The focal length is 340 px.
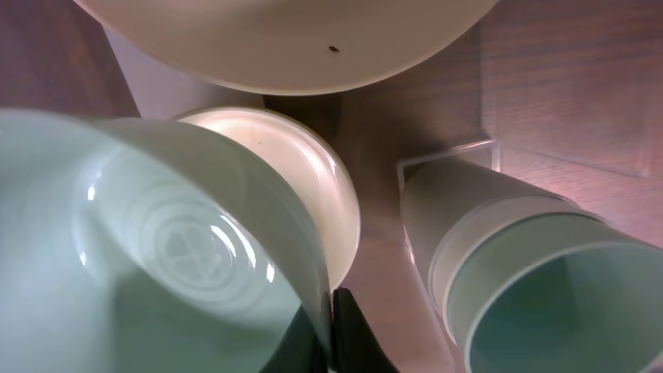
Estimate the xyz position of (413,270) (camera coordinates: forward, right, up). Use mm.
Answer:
(259, 63, -64)

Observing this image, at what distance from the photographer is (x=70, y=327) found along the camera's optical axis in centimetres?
11.7

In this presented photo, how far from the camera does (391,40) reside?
14.6 centimetres

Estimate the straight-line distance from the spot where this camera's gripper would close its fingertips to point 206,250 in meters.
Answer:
0.051

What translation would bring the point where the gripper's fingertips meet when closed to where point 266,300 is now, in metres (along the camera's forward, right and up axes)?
(0.028, -0.023, -0.008)

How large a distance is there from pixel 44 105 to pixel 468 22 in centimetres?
22.8

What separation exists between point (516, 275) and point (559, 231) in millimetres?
21

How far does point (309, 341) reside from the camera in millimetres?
65

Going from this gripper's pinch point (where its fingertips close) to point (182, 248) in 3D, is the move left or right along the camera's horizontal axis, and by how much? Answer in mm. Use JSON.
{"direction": "left", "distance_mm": 52}

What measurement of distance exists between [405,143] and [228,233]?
0.142 meters

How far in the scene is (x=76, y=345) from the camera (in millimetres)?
117

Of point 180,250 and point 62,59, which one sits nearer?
point 180,250

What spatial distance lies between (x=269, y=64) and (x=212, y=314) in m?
0.105

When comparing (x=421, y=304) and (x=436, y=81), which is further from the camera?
(x=421, y=304)

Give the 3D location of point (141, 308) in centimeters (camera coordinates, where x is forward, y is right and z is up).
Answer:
(12.7, -7.3, -4.6)

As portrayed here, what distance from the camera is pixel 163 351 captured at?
4.94 inches

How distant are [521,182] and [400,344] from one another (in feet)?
0.625

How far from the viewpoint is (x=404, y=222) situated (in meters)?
0.226

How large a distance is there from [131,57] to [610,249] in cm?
24.9

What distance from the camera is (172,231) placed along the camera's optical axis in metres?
0.118

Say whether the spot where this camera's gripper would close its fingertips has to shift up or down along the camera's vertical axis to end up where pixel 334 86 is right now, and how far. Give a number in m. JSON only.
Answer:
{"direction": "up", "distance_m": 0.075}

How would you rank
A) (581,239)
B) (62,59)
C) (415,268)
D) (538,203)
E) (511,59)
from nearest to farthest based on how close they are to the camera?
1. (581,239)
2. (538,203)
3. (62,59)
4. (511,59)
5. (415,268)

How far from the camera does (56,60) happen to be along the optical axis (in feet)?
0.606

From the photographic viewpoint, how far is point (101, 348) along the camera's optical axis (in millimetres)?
121

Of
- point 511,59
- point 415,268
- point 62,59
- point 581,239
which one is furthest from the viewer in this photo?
point 415,268

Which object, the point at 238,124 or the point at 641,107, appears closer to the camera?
the point at 238,124

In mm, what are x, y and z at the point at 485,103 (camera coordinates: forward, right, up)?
(217, 99, 55)
